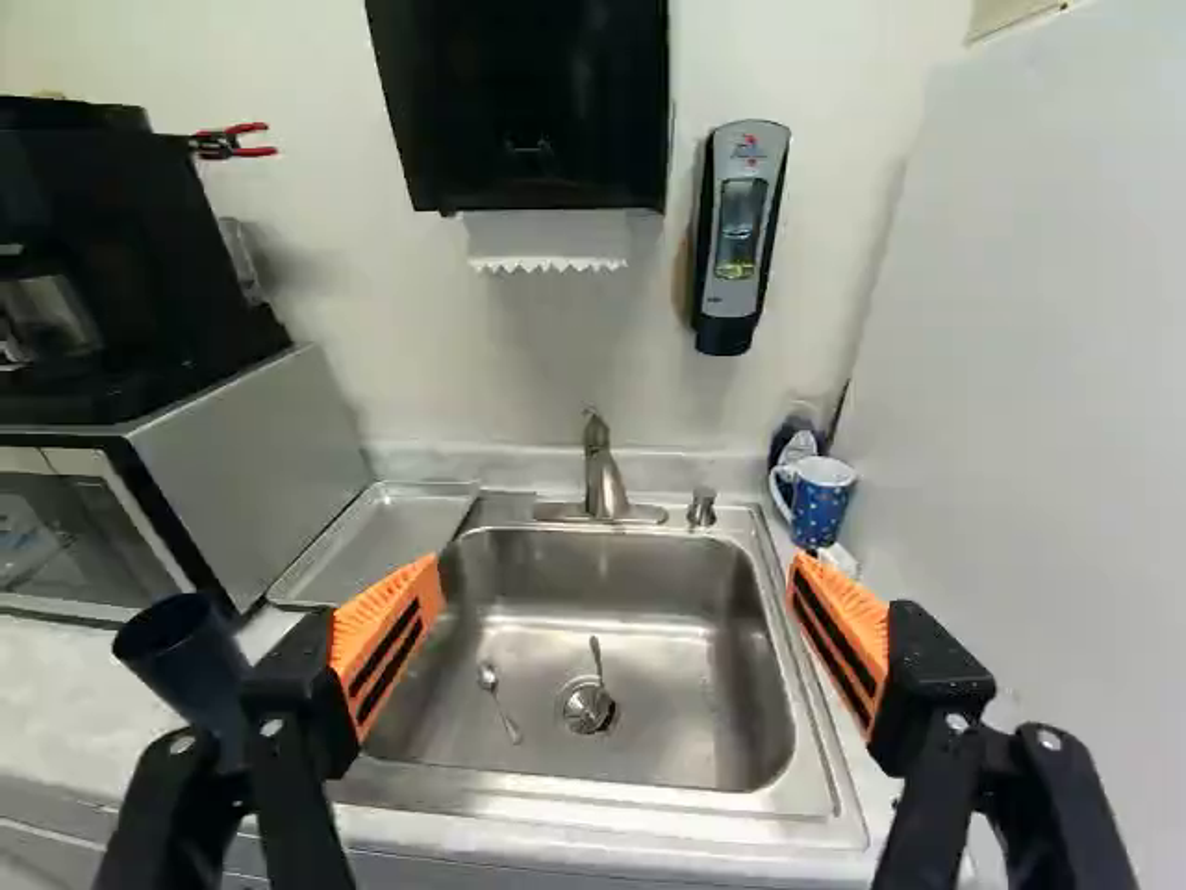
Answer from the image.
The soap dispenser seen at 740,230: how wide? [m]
around 0.110 m
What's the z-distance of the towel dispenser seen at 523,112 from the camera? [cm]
around 44.7 cm
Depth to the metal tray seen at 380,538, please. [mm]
around 808 mm
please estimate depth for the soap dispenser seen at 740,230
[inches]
around 23.6 in
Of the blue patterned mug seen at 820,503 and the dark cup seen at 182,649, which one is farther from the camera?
the blue patterned mug
